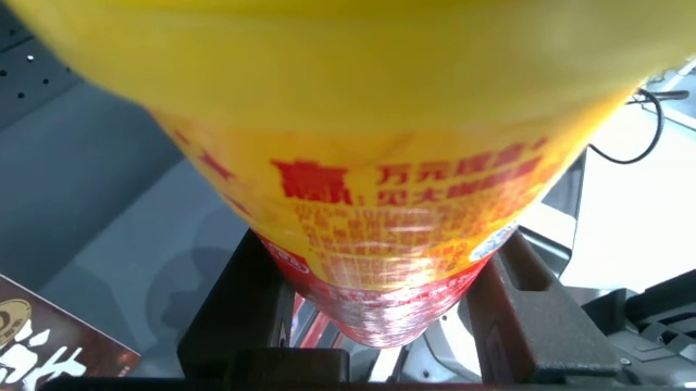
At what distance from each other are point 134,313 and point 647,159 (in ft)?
2.232

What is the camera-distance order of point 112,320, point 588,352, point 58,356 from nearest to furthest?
1. point 588,352
2. point 58,356
3. point 112,320

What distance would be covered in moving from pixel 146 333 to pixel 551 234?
1.489 feet

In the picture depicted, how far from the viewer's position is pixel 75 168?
30.4cm

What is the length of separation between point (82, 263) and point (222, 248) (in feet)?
0.318

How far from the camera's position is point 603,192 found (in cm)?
49.5

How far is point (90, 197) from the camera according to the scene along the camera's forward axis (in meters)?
0.291

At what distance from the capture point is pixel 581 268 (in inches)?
17.25

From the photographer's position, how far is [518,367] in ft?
0.236

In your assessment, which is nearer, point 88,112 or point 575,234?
point 88,112

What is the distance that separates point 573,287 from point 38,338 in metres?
0.489

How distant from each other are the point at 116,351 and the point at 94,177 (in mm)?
174

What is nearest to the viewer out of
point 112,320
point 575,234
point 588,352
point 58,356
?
point 588,352

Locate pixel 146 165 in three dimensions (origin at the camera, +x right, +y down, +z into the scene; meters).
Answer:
(-0.177, -0.031, 0.317)

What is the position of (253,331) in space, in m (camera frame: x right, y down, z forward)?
(-0.019, 0.027, 0.073)

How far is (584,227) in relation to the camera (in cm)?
46.6

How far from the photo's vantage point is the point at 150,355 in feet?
0.753

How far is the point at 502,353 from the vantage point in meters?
0.078

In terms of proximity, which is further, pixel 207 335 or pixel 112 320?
pixel 112 320

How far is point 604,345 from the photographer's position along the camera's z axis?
0.069 meters

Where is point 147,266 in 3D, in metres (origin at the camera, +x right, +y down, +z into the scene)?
(-0.146, 0.049, 0.263)

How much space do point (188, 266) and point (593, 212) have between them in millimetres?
498
